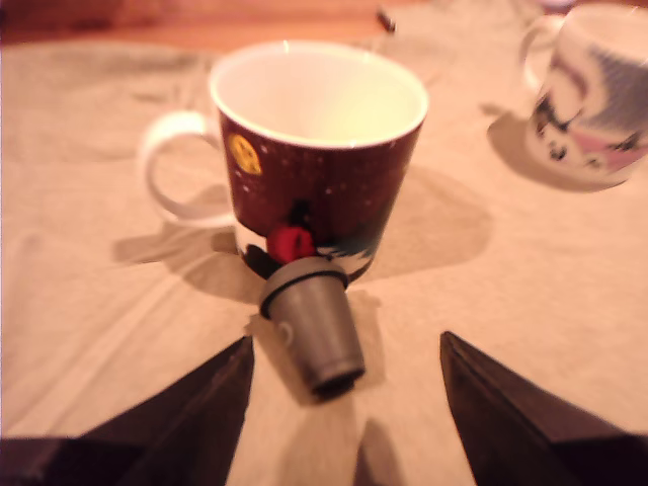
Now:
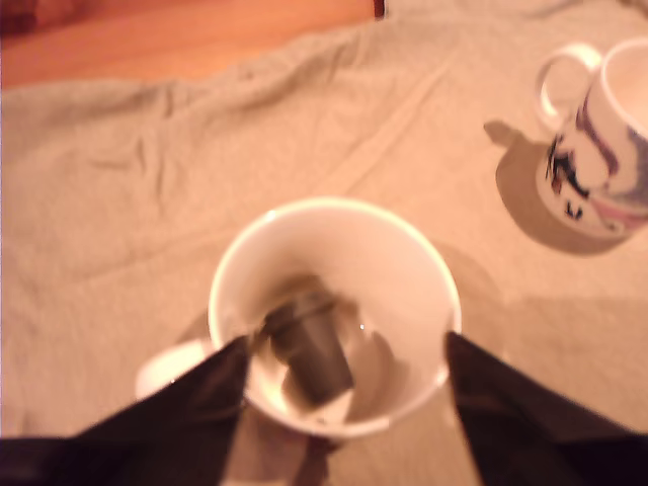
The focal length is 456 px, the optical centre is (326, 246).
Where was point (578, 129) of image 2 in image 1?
[552, 69]
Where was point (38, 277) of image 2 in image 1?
[73, 155]
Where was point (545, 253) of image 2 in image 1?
[532, 185]
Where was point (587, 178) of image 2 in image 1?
[564, 111]
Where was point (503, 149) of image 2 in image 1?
[495, 117]
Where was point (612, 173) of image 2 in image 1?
[583, 96]
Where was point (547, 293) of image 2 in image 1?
[533, 210]
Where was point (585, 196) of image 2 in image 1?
[564, 130]
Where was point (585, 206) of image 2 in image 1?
[566, 141]
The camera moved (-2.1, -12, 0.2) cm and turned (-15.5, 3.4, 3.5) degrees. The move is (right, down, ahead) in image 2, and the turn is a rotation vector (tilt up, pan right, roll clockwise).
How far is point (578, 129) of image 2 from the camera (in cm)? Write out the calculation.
Match in image 1: (552, 69)
Lens distortion: small
Without the rotation = (552, 69) rotated by (15.5, -3.4, -3.5) degrees = (536, -101)
Shift in y = -101 - 129 = -230 px
Pixels from centre = -101 - 246 = -347 px
Depth = (focal length · move down - pixels from centre · move ahead) / shift = (456 · (-12) - (-347) · 0.2) / (-230) = (-5472 - (-69.4)) / (-230) = -5402.6 / (-230) = 23.5 cm
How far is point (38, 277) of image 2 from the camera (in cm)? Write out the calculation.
Match in image 1: (73, 155)
Lens distortion: small
Without the rotation = (73, 155) rotated by (15.5, -3.4, -3.5) degrees = (0, 29)
Shift in y = 29 - 277 = -248 px
Pixels from centre = 29 - 246 = -217 px
Depth = (focal length · move down - pixels from centre · move ahead) / shift = (456 · (-12) - (-217) · 0.2) / (-248) = (-5472 - (-43.4)) / (-248) = -5428.6 / (-248) = 21.9 cm
